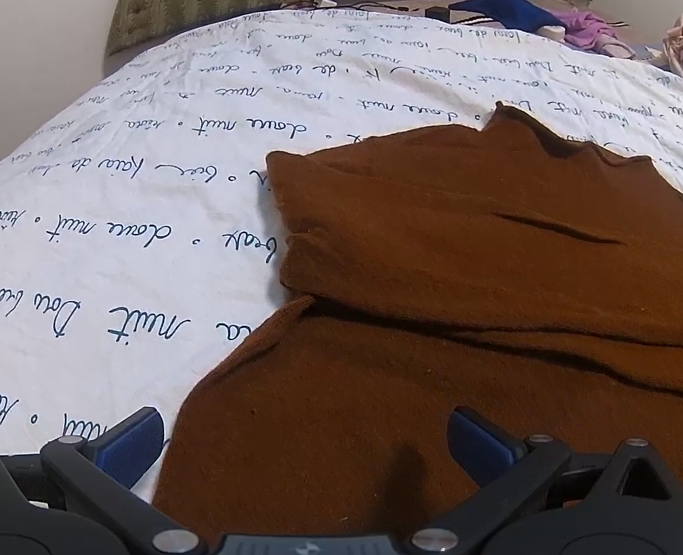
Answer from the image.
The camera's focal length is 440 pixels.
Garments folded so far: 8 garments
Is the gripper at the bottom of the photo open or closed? Open
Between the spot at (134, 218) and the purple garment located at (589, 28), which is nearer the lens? the spot at (134, 218)
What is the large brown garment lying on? A white sheet with writing on it
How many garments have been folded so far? 8 garments
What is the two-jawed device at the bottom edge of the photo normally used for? It is used for grasping and picking up objects.
